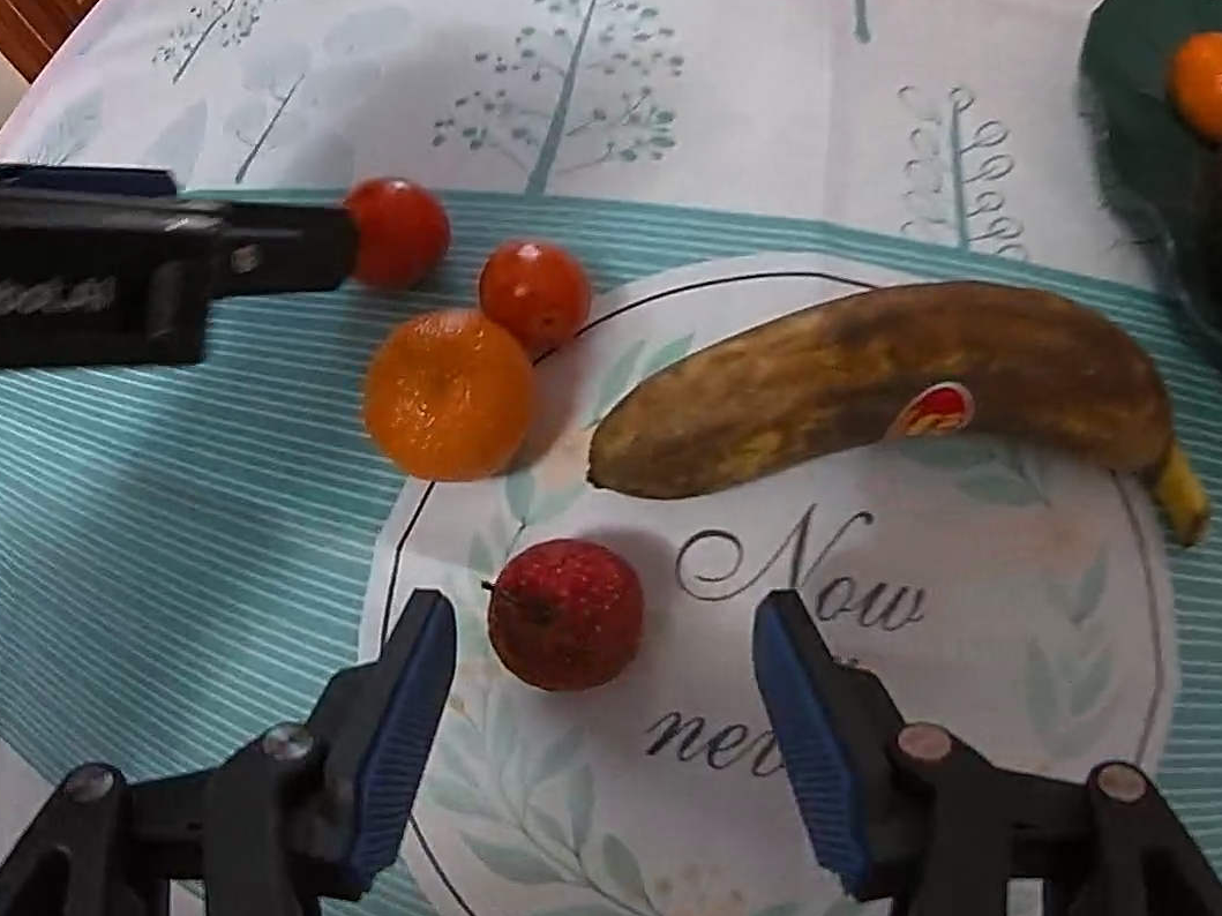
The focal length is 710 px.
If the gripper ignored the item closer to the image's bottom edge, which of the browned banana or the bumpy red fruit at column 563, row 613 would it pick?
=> the browned banana
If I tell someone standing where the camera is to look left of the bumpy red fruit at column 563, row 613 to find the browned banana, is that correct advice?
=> no
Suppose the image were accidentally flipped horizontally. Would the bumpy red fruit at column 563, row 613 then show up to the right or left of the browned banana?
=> right
